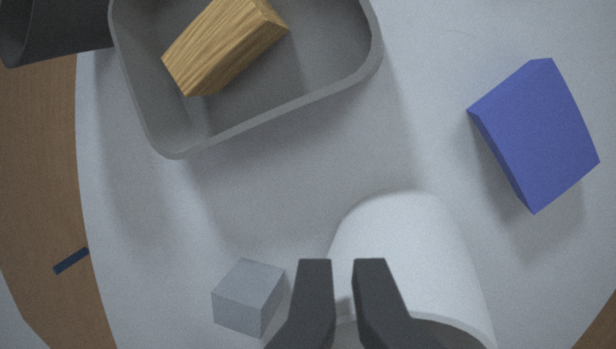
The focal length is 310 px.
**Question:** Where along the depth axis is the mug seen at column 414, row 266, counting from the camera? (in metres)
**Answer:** Estimated at 0.108 m.

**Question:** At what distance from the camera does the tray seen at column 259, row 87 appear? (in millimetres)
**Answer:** It's 193 mm away.

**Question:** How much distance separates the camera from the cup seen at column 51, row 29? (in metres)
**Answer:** 0.134 m or so.

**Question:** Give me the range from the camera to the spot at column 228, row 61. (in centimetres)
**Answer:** Roughly 16.3 cm.

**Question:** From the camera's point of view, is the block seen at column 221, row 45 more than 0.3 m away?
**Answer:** no

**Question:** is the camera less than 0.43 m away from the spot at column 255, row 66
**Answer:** yes

